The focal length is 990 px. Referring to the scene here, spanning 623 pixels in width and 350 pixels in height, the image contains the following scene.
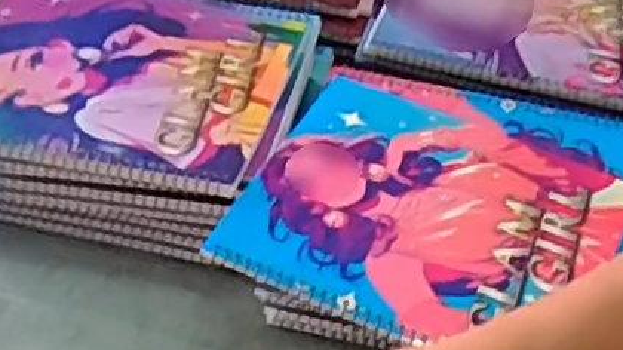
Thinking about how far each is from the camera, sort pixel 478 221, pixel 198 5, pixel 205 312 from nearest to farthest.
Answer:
pixel 478 221 → pixel 205 312 → pixel 198 5

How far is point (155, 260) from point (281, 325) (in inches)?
3.51

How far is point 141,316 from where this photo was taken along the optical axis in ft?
1.940

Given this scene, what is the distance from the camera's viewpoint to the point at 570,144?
0.583 metres

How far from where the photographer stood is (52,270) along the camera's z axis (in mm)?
619

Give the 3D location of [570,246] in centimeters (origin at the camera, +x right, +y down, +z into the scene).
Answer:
(13.9, 3.9, 52.1)

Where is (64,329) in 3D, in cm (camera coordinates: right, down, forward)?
(-13.5, 8.6, 58.5)

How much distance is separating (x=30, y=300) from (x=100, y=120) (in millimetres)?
112

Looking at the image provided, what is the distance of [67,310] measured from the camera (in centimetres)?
59.5

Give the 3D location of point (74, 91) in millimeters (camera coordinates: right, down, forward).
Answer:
(-138, -50, 613)

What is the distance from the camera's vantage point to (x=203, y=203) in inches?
22.44

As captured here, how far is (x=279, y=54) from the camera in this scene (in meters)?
0.631

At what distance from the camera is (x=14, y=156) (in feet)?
1.919

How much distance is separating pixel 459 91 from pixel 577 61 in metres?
0.086

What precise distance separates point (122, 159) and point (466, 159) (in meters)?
0.190

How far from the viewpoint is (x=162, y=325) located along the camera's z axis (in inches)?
23.15

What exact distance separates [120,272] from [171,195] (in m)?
0.070

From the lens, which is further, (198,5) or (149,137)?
(198,5)

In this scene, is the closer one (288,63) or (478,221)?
(478,221)

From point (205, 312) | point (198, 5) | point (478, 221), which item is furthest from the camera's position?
point (198, 5)

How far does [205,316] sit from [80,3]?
22.3 centimetres

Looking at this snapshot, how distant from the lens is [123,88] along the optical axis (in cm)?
61.1
